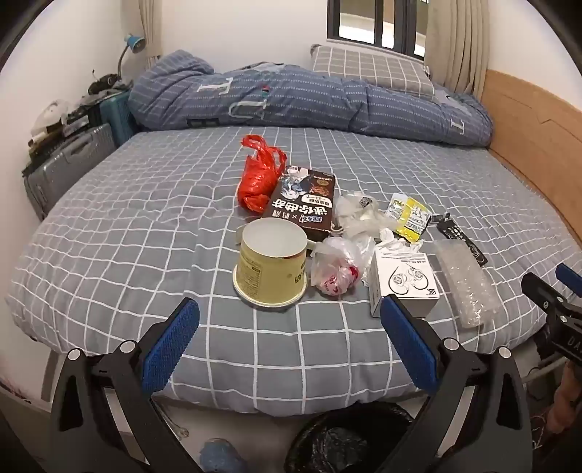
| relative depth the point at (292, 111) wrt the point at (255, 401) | 55.7 centimeters. |
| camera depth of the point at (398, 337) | 8.7 centimeters. |
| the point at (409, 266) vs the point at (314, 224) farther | The point at (314, 224). |
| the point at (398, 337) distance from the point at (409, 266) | 16.6 centimeters. |
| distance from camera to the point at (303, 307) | 23.4 centimeters. |
